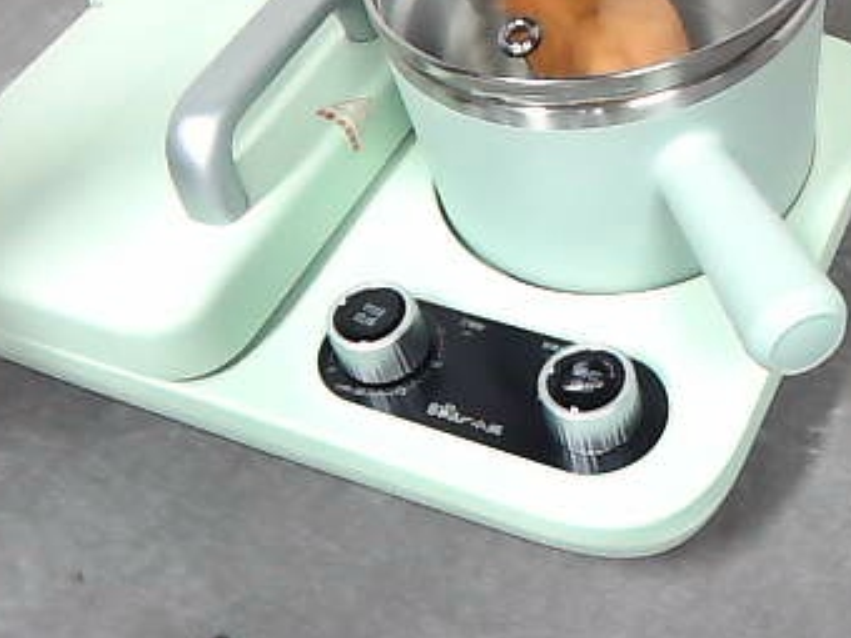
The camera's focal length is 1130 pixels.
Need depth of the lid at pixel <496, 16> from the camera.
41.1cm
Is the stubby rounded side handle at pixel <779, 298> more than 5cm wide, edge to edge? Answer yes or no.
No
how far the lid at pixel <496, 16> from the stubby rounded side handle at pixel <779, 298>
16.9cm
